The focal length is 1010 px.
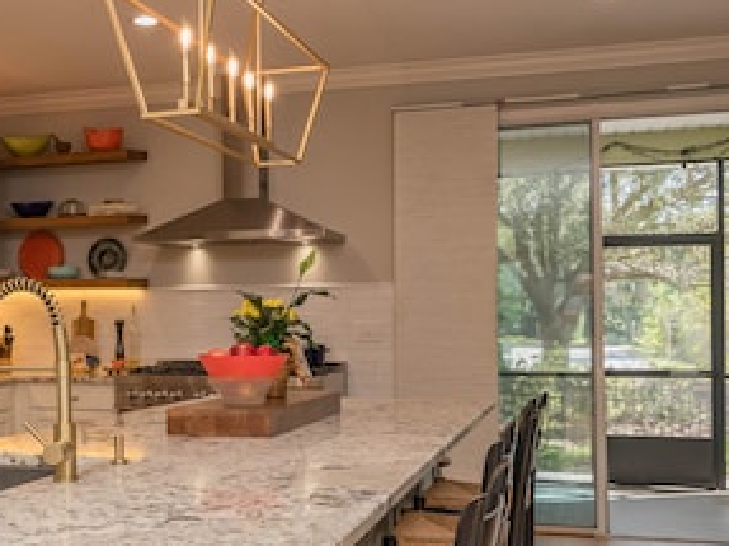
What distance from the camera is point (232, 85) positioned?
274 centimetres

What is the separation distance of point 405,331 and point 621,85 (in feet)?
5.60

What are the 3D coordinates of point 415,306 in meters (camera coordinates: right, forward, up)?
(0.27, 5.63, -0.18)

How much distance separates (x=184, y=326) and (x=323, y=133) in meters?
1.39

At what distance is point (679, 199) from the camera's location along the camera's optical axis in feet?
25.4

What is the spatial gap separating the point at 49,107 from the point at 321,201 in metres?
1.85

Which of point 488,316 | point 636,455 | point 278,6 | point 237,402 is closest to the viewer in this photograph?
point 237,402

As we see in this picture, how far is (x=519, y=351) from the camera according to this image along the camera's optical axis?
5.64 meters

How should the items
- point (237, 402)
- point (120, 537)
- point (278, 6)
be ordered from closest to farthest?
point (120, 537) → point (237, 402) → point (278, 6)

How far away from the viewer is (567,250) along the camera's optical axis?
223 inches

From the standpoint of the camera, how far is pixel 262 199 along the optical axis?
18.8ft

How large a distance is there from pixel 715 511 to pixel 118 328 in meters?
3.94

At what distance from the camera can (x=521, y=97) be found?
5608 mm

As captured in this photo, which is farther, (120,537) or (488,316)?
(488,316)

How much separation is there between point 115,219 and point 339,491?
432cm

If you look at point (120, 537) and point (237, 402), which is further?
point (237, 402)

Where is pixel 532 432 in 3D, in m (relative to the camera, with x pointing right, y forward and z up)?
(0.49, 3.06, -0.48)

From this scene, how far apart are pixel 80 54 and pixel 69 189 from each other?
1198 mm

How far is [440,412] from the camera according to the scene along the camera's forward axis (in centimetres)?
350

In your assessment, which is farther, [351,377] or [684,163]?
[684,163]

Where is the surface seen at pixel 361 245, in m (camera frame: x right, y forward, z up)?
(-0.02, 5.75, 0.15)

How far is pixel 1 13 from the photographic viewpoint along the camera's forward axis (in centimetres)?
446

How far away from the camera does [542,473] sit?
226 inches
